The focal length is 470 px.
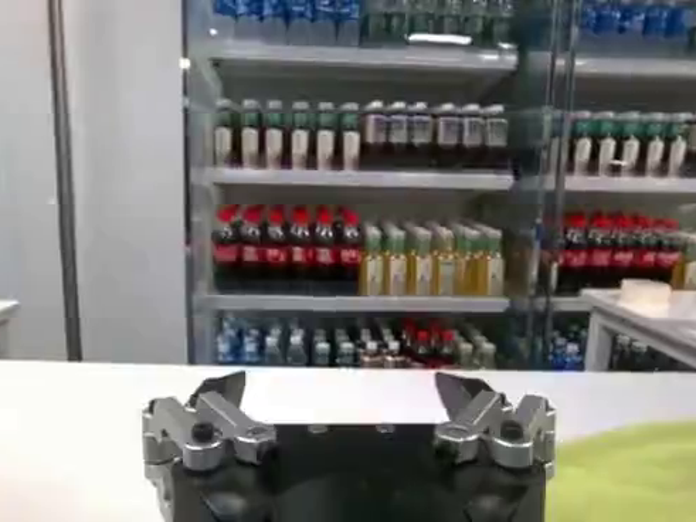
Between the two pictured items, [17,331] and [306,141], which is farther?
[17,331]

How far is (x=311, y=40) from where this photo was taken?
1369 mm

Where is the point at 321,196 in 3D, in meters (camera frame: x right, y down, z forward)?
(-0.097, -0.224, 1.636)

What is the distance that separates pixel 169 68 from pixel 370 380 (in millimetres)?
1650

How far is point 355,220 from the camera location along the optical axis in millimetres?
1407

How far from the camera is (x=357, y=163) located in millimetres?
1368

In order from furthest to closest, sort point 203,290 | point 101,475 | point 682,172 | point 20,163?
point 20,163
point 682,172
point 203,290
point 101,475

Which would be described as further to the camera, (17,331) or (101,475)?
(17,331)

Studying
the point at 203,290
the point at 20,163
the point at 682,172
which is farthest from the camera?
the point at 20,163

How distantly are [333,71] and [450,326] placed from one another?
890 millimetres

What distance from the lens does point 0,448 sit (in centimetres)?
41.9

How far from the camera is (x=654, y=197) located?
68.99 inches

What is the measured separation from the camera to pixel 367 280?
1381mm

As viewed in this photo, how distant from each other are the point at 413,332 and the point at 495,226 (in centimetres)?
42.7

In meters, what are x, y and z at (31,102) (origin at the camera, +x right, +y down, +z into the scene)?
(-1.251, -0.626, 1.761)

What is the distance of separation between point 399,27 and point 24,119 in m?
1.489

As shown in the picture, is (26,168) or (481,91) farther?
(26,168)

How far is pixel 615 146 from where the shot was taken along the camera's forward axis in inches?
57.47

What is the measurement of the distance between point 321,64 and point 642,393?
1.150 m

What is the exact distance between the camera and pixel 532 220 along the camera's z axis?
4.306ft

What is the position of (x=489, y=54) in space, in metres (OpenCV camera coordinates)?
(0.405, -0.594, 1.381)

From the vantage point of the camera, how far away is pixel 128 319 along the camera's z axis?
74.90 inches

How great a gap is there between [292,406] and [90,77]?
5.899ft
